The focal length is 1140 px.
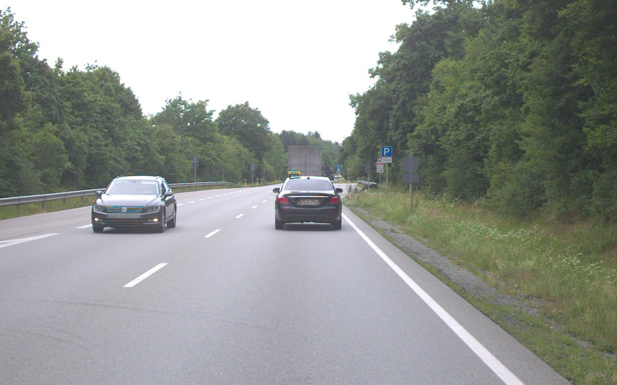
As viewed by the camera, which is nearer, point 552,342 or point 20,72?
point 552,342

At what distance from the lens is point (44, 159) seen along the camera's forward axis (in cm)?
5794

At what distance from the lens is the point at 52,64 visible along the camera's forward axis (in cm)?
7322

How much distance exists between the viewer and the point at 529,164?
38.1 metres

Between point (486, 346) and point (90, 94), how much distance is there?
71.5 metres

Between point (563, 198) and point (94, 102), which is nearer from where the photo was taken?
point (563, 198)

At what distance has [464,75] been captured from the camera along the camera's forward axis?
195ft

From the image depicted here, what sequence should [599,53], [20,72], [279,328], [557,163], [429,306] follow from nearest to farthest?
[279,328], [429,306], [599,53], [557,163], [20,72]

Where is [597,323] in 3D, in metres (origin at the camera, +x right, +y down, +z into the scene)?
(2.86, 1.29, 11.29)

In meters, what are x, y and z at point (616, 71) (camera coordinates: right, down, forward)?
(6.34, -2.48, 23.45)

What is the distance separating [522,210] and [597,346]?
2885 centimetres

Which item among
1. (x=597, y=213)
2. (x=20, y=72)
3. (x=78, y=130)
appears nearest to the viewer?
(x=597, y=213)

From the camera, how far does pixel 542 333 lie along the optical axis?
11.0m

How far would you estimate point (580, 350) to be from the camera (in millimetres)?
10014

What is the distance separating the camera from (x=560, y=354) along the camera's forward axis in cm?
963

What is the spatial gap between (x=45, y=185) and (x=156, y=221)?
95.1 ft

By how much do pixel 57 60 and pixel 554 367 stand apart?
220ft

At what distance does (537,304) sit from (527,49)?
95.9 ft

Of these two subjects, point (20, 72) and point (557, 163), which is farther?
point (20, 72)

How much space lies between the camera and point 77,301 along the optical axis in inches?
528

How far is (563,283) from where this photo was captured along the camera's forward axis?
14.6m

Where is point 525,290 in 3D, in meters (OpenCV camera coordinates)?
(2.87, 1.29, 15.08)

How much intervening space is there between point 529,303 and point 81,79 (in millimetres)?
68061
